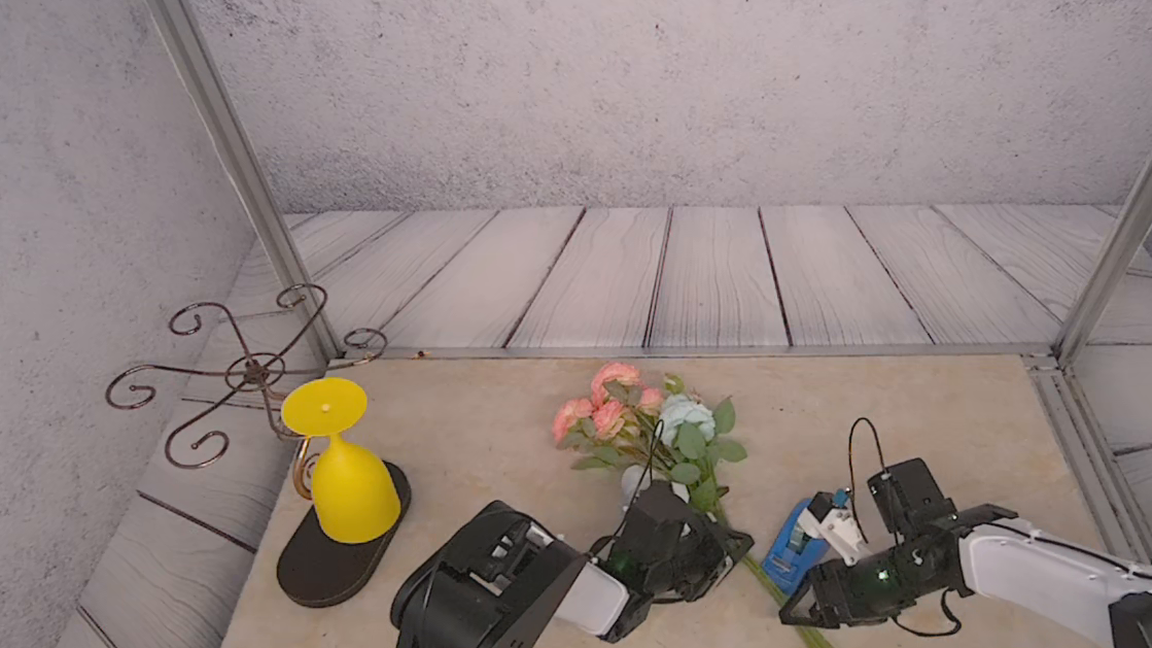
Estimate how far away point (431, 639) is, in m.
0.557
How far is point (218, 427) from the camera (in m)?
0.719
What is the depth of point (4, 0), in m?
0.651
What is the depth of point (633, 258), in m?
1.141
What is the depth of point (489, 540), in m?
0.603
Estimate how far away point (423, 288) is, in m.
1.184
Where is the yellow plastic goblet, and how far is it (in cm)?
(355, 499), 78.1 cm
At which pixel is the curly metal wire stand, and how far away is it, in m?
(263, 372), 0.783 m
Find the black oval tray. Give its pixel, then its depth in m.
(293, 552), 0.992 m
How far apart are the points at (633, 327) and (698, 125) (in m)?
0.351
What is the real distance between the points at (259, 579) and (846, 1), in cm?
99.4
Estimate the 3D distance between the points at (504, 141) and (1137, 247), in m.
0.883
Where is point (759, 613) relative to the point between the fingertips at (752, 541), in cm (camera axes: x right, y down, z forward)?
0.3, 7.9, -4.7
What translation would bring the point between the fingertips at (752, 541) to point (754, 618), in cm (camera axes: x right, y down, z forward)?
-0.3, 8.5, -4.8
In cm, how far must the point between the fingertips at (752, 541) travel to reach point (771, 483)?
11.4
